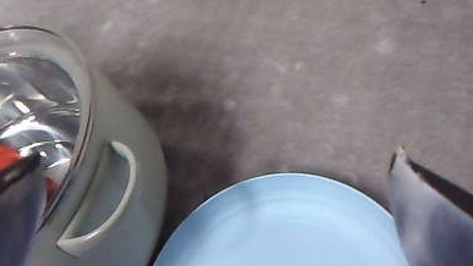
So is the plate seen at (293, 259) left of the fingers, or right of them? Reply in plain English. Right, as far as I can tell.
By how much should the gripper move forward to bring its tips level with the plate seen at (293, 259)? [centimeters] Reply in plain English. About 20.1 cm, forward only.
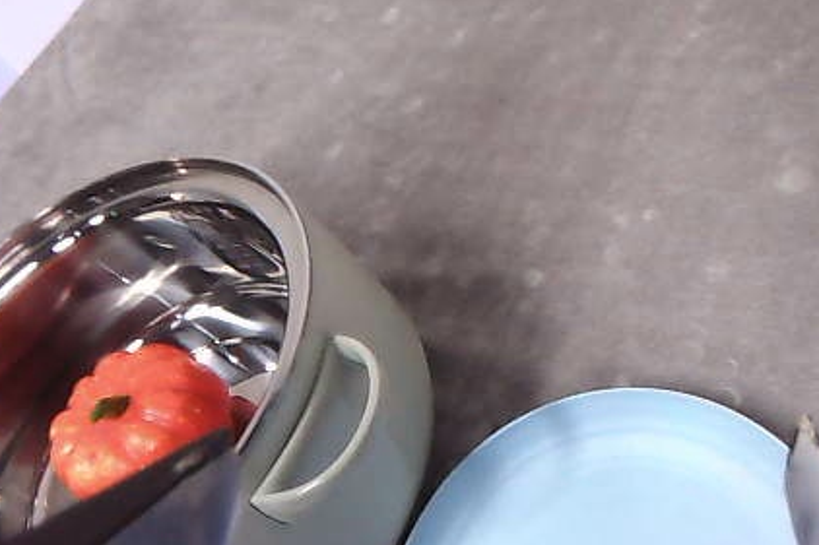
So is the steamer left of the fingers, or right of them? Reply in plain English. Left, as far as I can tell.
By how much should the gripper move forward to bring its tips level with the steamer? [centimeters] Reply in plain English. About 17.0 cm, forward only.
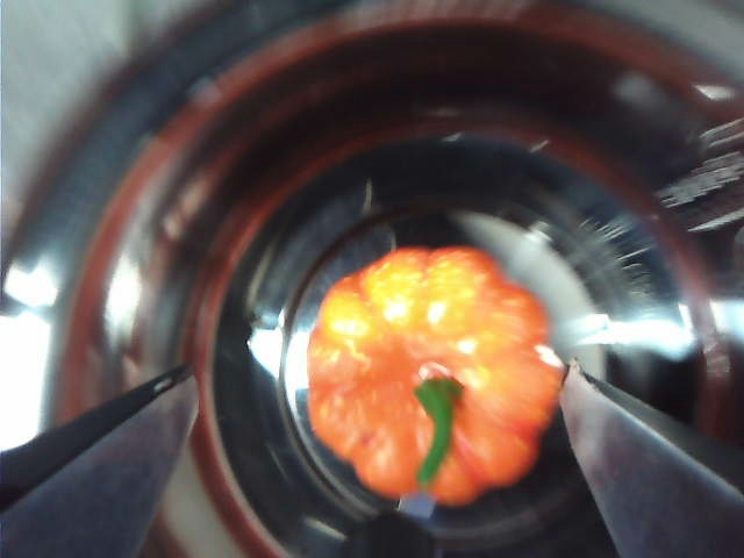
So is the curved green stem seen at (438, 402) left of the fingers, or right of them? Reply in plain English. Right, as far as I can tell.
